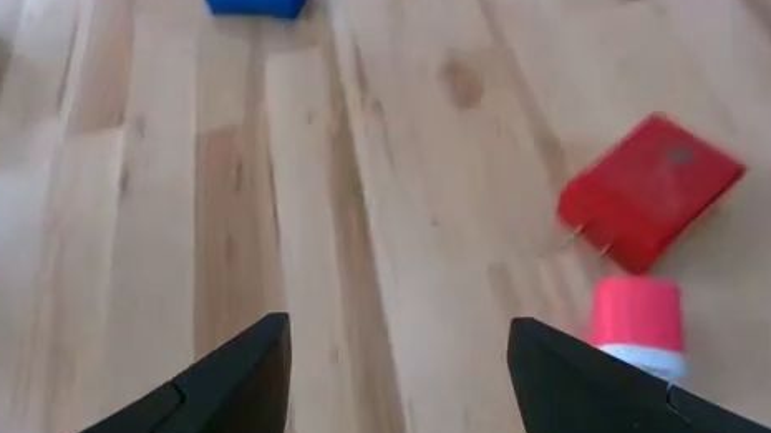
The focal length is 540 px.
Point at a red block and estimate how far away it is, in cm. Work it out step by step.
Position in the image: (634, 199)
Opposite edges: (591, 243), (696, 138)
Apparent size = √((696 - 591)² + (243 - 138)²) = 148 px
Actual size ≈ 6.0 cm
Distance = focal length · actual size / apparent size = 540 · 6.0 / 148 = 21.9 cm
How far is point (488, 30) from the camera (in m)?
0.31
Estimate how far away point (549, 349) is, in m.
0.09
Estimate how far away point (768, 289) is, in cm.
21.5
